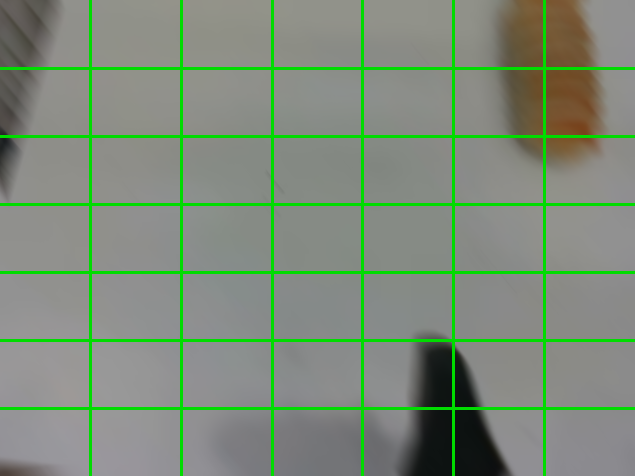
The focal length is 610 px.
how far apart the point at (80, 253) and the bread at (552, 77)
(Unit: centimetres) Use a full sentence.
The segment joining the point at (80, 253) and the bread at (552, 77) has a length of 38.0 cm.
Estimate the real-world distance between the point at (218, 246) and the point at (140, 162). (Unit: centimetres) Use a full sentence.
Taking depth into account, the point at (218, 246) and the point at (140, 162) are 9.8 cm apart.
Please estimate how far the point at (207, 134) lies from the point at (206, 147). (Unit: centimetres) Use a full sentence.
The real-world distance between the point at (207, 134) and the point at (206, 147) is approximately 1.2 cm.
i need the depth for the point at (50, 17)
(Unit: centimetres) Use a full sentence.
The estimated depth of the point at (50, 17) from the camera is 69.2 cm.
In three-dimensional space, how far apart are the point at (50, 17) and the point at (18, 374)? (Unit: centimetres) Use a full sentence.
The real-world distance between the point at (50, 17) and the point at (18, 374) is approximately 43.8 cm.
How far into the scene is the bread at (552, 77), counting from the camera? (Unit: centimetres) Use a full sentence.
From the viewpoint of this photo, the bread at (552, 77) is 45.6 cm away.
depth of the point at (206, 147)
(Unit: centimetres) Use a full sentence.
Relative to the camera, the point at (206, 147) sits at a depth of 49.4 cm.
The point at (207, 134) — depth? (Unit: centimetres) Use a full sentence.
In camera coordinates, the point at (207, 134) has a depth of 49.7 cm.
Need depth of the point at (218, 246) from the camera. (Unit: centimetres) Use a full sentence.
Along the camera's viewing axis, the point at (218, 246) is 46.8 cm out.
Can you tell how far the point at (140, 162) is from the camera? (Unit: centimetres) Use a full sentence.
Measured from the camera, the point at (140, 162) is 49.2 cm away.
